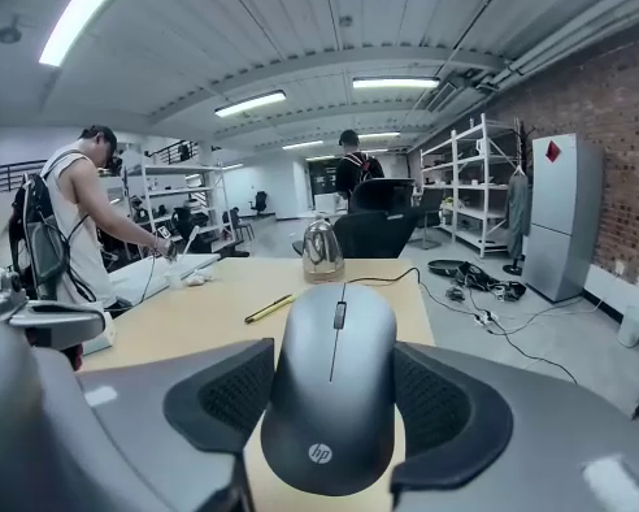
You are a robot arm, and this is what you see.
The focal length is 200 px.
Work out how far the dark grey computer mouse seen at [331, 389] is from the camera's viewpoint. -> Seen from the camera, the dark grey computer mouse seen at [331, 389] lies at a depth of 8 centimetres.
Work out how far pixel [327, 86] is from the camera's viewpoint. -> Seen from the camera, pixel [327, 86] lies at a depth of 269 centimetres.
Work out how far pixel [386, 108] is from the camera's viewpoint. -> Seen from the camera, pixel [386, 108] lies at a depth of 337 centimetres.
